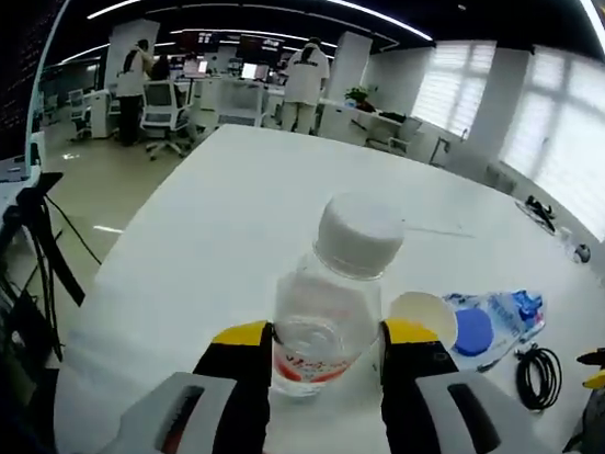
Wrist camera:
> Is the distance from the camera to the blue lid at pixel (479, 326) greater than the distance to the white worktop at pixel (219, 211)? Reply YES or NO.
NO
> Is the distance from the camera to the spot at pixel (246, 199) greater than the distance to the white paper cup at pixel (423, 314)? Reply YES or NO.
YES
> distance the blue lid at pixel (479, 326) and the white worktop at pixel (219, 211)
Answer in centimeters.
They're about 44.2 centimeters apart.
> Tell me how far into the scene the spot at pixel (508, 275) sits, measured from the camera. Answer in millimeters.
371 millimeters from the camera.
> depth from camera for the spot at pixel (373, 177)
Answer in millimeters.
Approximately 663 millimeters.
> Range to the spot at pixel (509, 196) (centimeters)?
That's 116.8 centimeters.
